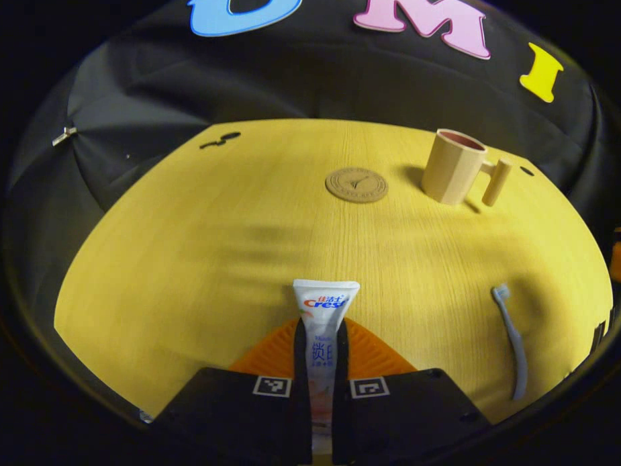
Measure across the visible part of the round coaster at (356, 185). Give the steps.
Actual size ~ 9.4 cm
Edges: (325, 182), (387, 188)
Apparent size = sqrt((387 - 325)**2 + (188 - 182)**2) = 62 px
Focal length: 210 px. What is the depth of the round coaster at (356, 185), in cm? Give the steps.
Depth = focal length * actual size / apparent size = 210 * 9.4 / 62 = 31.8 cm
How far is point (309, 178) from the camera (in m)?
0.326
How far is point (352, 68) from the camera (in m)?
0.379
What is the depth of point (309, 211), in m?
0.270
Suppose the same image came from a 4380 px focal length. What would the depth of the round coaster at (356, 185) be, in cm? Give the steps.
Depth = focal length * actual size / apparent size = 4380 * 9.4 / 62 = 664.1 cm
